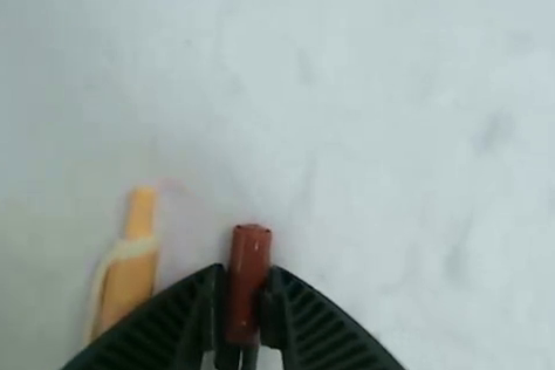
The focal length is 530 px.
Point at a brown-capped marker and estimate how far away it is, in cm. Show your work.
Pixel: (249, 266)
Endpoints: (240, 346), (254, 223)
Apparent span = sqrt((254 - 240)**2 + (346 - 223)**2) = 124 px
Physical span ~ 3.1 cm
Depth = focal length * physical span / apparent span = 530 * 3.1 / 124 = 13.2 cm
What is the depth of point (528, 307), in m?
0.14
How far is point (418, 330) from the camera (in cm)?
14.5
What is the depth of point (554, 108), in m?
0.13
